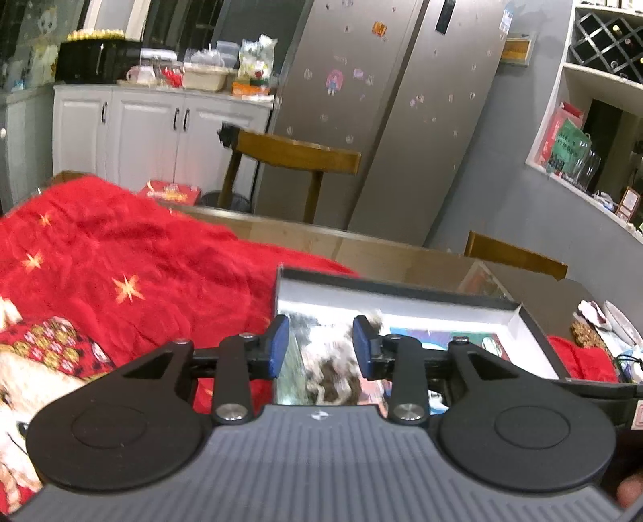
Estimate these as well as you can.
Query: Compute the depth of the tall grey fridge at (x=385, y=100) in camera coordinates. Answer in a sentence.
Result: Measured from the camera, the tall grey fridge at (x=385, y=100) is 1.157 m away.
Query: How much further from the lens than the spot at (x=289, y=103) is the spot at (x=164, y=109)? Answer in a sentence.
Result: Along the optical axis, the spot at (x=164, y=109) lies beyond the spot at (x=289, y=103) by 0.192 m.
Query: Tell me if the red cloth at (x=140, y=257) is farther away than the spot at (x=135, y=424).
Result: Yep
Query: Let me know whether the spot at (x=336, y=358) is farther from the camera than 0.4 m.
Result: Nope
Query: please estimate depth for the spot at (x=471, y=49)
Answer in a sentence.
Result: The distance between the camera and the spot at (x=471, y=49) comes out to 1.047 m.
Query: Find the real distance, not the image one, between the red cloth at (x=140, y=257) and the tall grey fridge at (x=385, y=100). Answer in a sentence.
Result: distance from the red cloth at (x=140, y=257) to the tall grey fridge at (x=385, y=100) is roughly 1.201 m
